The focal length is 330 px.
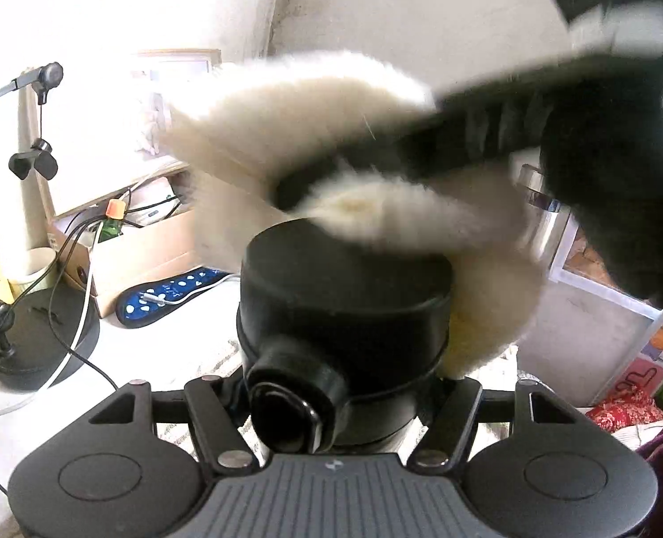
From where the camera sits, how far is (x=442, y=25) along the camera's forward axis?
484 millimetres

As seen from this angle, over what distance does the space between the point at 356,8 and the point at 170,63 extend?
38.8 cm

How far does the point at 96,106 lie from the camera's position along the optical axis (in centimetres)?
35.5

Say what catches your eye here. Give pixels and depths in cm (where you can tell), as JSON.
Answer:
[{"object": "cloth", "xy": [381, 208]}, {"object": "cardboard box", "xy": [127, 252], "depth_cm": 34.8}, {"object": "black lidded container", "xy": [343, 314]}, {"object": "striped mat", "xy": [203, 359], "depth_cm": 32.0}]

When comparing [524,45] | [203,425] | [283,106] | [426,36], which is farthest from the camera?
[426,36]

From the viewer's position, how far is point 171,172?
0.50 meters

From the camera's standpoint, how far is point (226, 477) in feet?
0.17

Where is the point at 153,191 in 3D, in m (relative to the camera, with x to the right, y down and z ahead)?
(-0.256, -0.114, 0.424)

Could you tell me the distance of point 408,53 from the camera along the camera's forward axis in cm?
53.7

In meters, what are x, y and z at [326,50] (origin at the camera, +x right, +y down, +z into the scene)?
(-0.012, -0.467, 0.602)

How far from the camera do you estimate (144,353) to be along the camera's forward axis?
308 mm

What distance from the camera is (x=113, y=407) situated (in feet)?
0.23

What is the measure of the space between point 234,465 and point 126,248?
0.37 metres

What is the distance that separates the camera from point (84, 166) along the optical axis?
14.30 inches

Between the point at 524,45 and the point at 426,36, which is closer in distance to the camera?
the point at 524,45

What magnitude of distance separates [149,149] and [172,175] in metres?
0.08

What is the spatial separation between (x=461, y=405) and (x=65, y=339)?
0.36 meters

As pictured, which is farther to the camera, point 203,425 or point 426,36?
point 426,36
